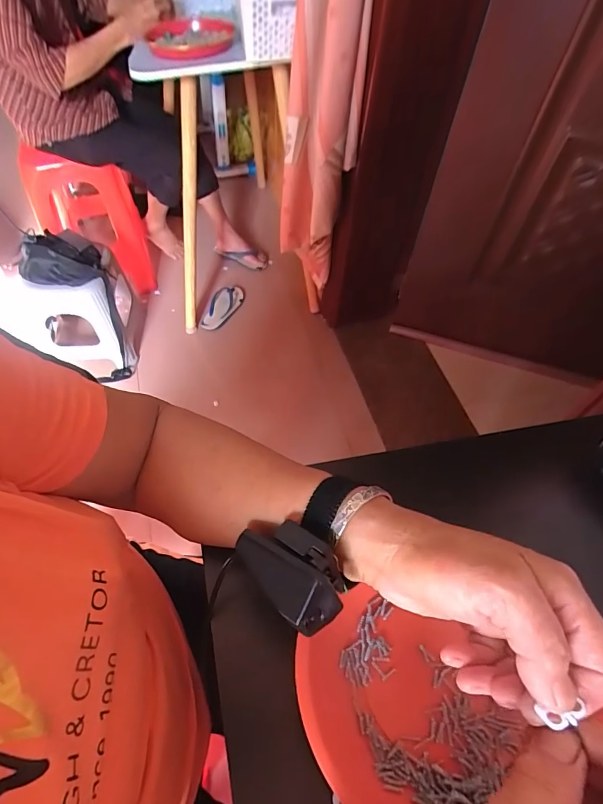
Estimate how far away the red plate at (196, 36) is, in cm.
98.9
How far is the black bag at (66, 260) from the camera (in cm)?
119.7
